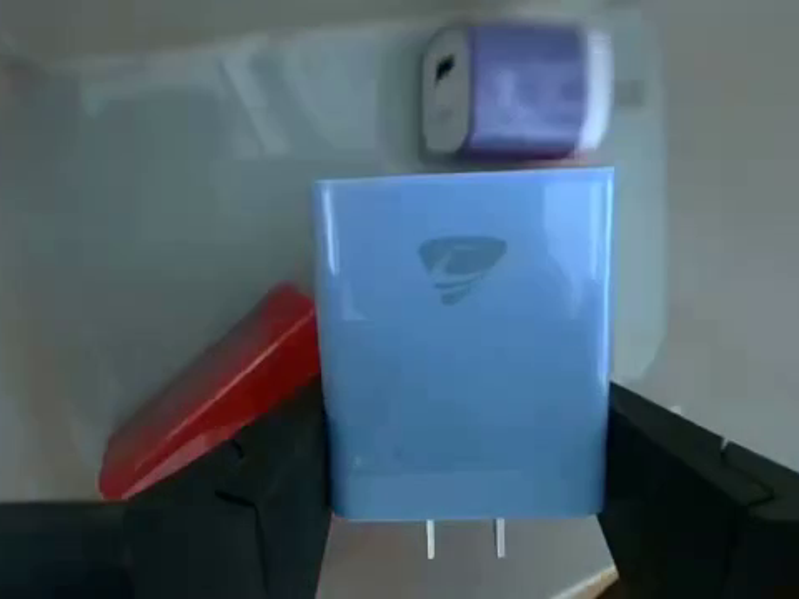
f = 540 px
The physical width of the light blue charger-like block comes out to 4.4 cm.
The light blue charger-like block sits 8.2 cm from the camera.
